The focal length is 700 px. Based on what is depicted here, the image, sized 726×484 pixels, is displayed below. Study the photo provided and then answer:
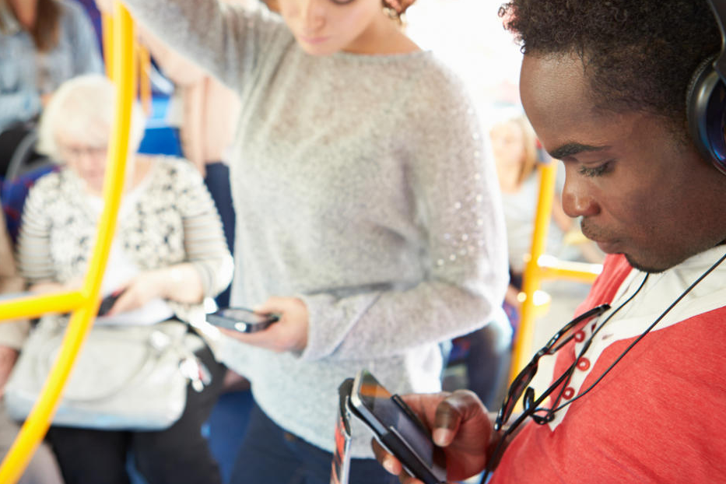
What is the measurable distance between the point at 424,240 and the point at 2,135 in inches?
91.8

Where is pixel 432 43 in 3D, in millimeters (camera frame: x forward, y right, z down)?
(1133, 112, -322)

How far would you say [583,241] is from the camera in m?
3.11

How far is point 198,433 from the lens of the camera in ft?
6.26

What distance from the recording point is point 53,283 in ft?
6.65

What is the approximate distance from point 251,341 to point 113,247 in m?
1.12

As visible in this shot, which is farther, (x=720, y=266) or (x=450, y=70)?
(x=450, y=70)

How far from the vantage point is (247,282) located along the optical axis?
120cm

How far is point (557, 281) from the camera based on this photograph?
4.34m

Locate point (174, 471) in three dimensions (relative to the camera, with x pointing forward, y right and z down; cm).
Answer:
(183, -50, 61)

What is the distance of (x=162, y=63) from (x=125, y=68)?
3.73 feet

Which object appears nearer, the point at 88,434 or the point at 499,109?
the point at 88,434

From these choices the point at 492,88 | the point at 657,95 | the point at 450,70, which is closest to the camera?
the point at 657,95

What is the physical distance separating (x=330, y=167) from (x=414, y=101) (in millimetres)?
151

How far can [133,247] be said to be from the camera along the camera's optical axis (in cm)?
198

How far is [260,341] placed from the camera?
39.2 inches

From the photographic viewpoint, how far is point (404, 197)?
1027mm

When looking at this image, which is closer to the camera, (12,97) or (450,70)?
(450,70)

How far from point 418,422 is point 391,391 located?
26 centimetres

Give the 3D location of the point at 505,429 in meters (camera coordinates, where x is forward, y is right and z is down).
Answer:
(0.89, 0.18, 0.23)

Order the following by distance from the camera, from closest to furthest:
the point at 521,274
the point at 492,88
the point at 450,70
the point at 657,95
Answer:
the point at 657,95 < the point at 450,70 < the point at 521,274 < the point at 492,88

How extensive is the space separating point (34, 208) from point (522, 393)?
1.71 metres

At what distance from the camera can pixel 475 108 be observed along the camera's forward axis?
1011mm
